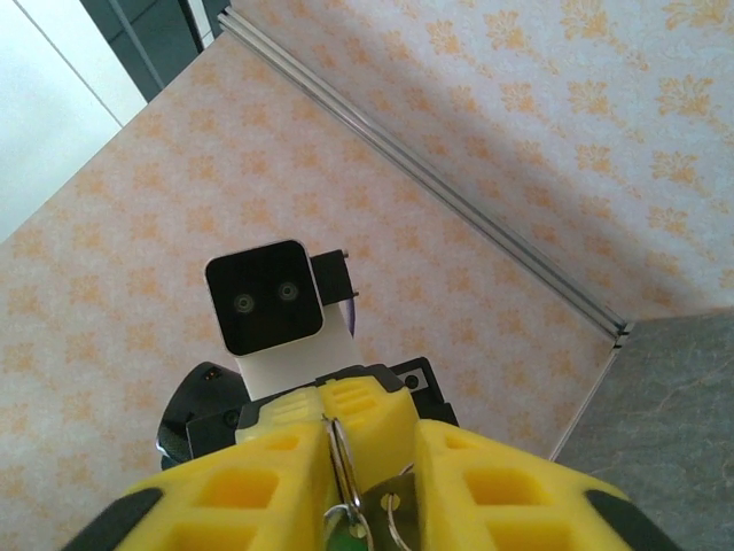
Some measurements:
Checking the point at [69, 47] against the point at [243, 67], the one with less depth is the point at [243, 67].
Between the point at [709, 260] and the point at [666, 78], the one that comes first in depth is the point at [666, 78].
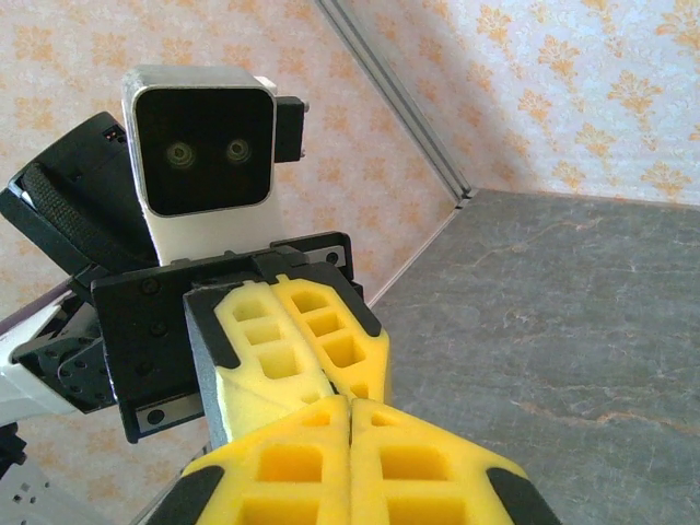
Checking the point at [610, 80] against the point at [276, 283], the one with less depth is the point at [276, 283].
Between the point at [341, 377] and the point at [384, 324], the one that comes first in depth is the point at [341, 377].
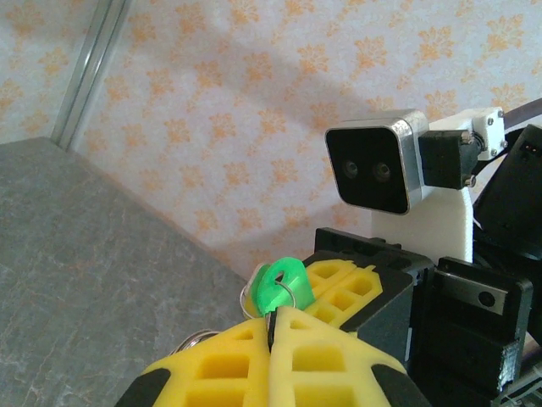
Checking the point at [511, 263] against the point at [312, 336], the one with less depth is the point at [312, 336].
Between the point at [123, 297] and the point at [216, 136], the one that comes first in depth is the point at [123, 297].
